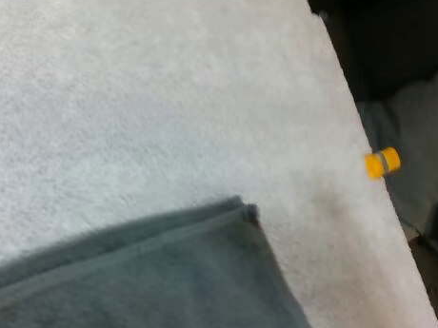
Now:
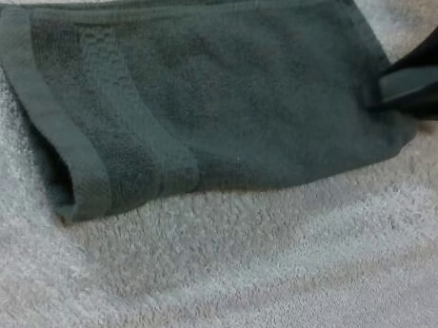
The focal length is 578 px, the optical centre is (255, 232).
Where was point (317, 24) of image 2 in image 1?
[226, 249]
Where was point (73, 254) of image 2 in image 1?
out of view
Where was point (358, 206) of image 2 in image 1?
out of view
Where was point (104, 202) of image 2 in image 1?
out of view
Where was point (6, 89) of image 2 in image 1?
out of view
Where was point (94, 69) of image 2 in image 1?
out of view
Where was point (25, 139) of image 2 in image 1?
out of view
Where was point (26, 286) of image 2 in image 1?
out of view
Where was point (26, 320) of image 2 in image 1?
out of view
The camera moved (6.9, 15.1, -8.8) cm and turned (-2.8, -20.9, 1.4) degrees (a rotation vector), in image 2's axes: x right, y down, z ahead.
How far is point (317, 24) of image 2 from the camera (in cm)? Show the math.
Match in image 1: (226, 249)
Lens distortion: small
Without the rotation = (226, 249) rotated by (2.8, 20.9, -1.4) degrees = (443, 219)
Disparity in y = 219 − 24 = 195 px
Pixels from centre = 219 − 232 = -13 px
Depth = (focal length × move down − pixels from centre × move ahead) / disparity = (578 × 15.1 − (-13) × (-8.8)) / 195 = (8727.8 − 114.4) / 195 = 8613.4 / 195 = 44.2 cm
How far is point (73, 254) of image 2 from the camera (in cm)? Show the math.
Match in image 1: out of view, so can't triangulate
Depth by eye ≈ 30.3 cm
